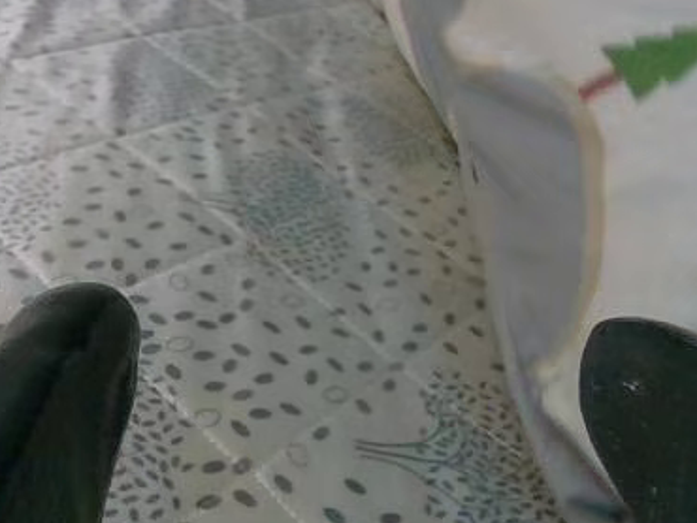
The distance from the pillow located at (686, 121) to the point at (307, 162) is 231 millimetres.
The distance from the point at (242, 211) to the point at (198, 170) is 41 millimetres.
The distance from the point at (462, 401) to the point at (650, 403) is 258 millimetres.
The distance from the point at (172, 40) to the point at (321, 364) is 313 millimetres.
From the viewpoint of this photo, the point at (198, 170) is 425 millimetres away.
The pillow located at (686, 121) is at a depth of 288 millimetres.
